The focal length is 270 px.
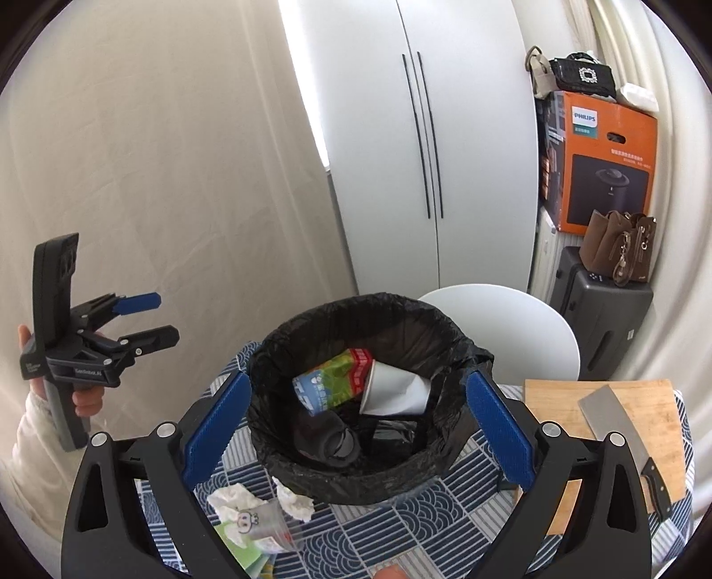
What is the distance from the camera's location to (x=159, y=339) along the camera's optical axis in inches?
6.85

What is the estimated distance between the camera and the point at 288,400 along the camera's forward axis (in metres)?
0.334

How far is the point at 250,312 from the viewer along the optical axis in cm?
89.3

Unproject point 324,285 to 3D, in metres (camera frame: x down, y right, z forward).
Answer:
(-0.050, -0.149, 1.341)

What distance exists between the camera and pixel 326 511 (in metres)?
0.288

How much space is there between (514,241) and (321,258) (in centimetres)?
94.0

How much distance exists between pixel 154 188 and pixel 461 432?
773 mm

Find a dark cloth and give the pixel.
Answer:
[329,438]

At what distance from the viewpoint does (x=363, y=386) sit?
37.2 cm

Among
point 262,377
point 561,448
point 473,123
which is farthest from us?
point 473,123

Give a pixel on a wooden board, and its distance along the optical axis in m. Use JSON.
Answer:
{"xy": [574, 396], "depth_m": 0.308}

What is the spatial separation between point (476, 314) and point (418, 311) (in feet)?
0.807

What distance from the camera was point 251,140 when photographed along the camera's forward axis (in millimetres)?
794

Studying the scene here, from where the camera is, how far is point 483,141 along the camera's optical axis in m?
0.927

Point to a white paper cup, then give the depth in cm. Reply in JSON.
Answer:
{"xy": [394, 392], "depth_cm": 35.9}

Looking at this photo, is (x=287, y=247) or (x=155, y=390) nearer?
(x=155, y=390)

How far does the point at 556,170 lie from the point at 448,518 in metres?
1.096

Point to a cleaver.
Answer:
(623, 432)

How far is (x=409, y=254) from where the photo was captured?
4.642 feet

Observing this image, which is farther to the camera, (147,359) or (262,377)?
(147,359)

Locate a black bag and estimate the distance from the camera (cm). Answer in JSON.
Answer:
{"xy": [311, 320], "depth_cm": 35.6}

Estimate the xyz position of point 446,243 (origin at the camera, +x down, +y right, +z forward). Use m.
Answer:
(-0.259, 0.454, 1.298)
